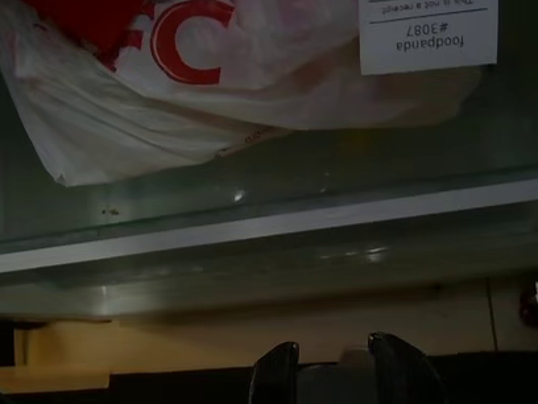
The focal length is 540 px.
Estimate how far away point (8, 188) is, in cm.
26.9
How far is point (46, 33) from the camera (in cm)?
17.6
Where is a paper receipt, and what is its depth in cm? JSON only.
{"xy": [426, 7], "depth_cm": 15.2}
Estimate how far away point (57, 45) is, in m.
0.176
